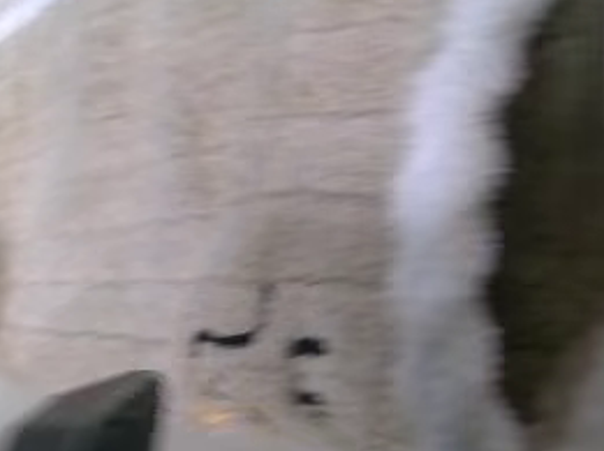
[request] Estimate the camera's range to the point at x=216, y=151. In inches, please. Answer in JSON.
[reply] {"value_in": 5.7}
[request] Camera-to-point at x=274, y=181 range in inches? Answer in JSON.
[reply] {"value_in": 5.1}
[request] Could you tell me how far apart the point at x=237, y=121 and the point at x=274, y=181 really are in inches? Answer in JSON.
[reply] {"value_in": 0.6}
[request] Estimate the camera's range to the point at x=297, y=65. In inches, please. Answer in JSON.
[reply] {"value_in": 5.0}
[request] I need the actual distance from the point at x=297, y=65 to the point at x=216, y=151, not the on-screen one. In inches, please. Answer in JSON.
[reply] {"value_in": 1.0}
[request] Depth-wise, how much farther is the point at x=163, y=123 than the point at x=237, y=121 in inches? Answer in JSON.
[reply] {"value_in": 1.0}
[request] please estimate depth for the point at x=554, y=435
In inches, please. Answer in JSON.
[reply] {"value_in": 3.5}
